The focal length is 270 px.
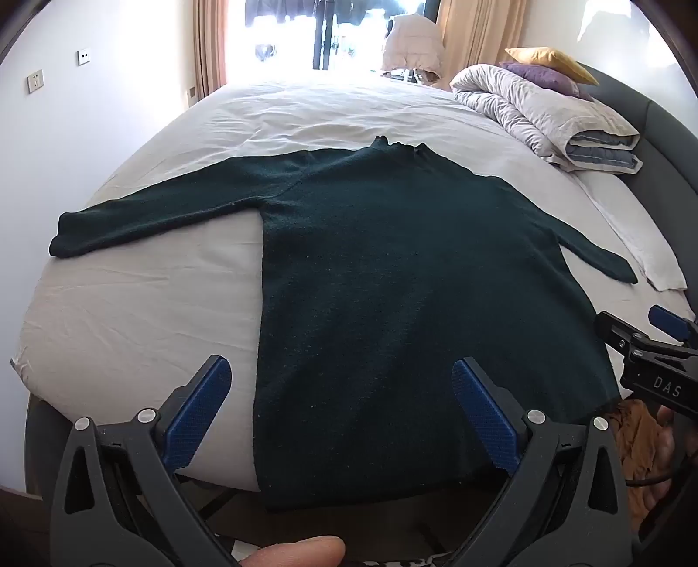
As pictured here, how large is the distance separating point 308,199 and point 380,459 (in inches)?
10.51

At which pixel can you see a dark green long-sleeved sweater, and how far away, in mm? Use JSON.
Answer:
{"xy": [392, 270], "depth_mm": 242}

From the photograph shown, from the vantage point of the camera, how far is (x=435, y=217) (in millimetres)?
304

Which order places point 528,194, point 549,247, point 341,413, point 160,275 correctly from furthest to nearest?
point 528,194, point 549,247, point 160,275, point 341,413

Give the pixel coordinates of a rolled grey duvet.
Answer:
(545, 109)

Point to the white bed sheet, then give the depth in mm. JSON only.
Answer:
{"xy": [131, 314], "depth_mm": 187}

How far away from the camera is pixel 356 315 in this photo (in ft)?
0.687

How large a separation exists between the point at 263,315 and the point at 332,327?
54 millimetres

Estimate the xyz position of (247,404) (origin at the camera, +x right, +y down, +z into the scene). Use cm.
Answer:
(-6.5, 7.7, 16.4)

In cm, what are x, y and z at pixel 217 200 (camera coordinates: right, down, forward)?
(-15.1, -10.6, 28.7)

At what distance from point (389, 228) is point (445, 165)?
0.226 metres

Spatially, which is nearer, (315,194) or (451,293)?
(451,293)

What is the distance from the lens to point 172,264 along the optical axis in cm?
22.7

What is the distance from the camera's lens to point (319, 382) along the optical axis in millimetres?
174

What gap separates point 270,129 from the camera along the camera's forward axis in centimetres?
45.2

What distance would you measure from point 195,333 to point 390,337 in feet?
0.493

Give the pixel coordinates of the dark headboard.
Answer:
[667, 144]

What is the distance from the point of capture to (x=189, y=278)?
22.0cm

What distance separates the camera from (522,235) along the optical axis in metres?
0.304

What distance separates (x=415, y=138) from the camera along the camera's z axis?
0.496 m

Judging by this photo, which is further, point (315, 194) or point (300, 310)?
point (315, 194)
